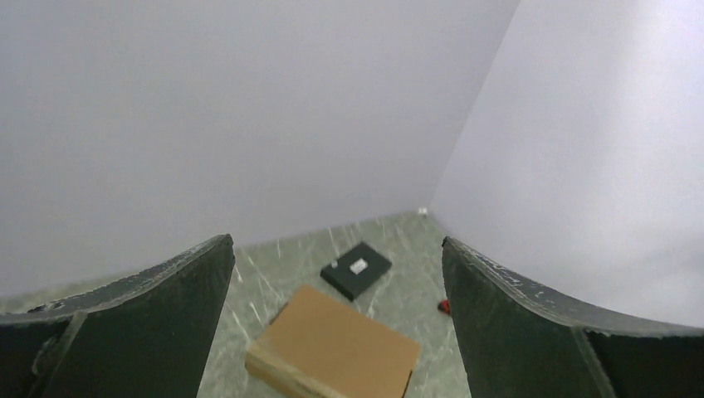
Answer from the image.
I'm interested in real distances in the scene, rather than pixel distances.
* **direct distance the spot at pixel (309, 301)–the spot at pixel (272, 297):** 0.107 m
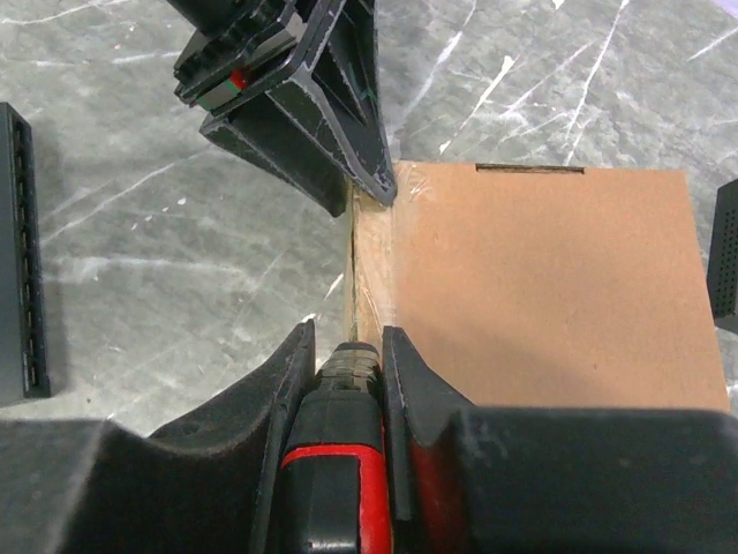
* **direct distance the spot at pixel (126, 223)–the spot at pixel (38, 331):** 0.072 m
